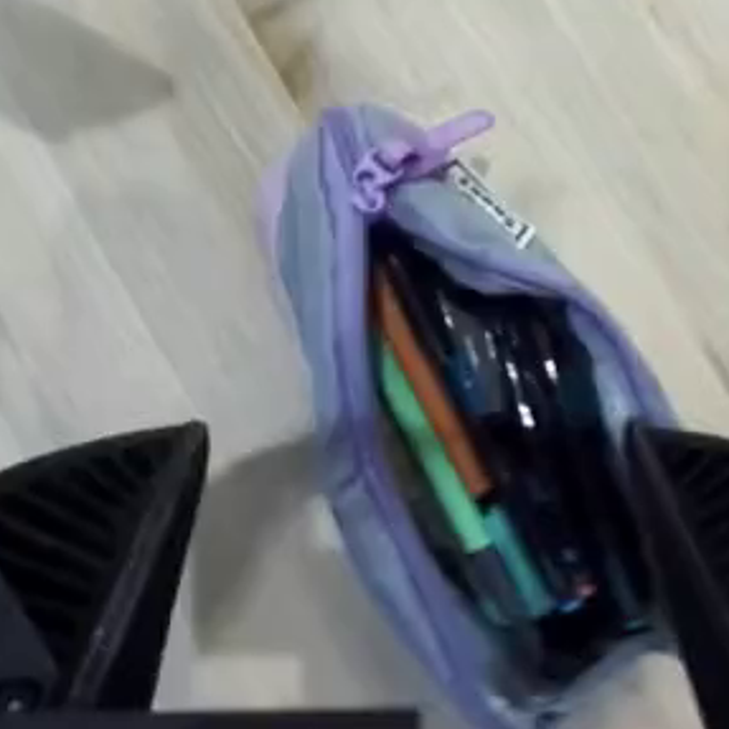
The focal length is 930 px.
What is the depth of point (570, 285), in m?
0.262
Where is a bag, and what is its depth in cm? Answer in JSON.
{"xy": [384, 214], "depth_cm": 27.0}
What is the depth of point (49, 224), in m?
0.355
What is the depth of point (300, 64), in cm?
36.1
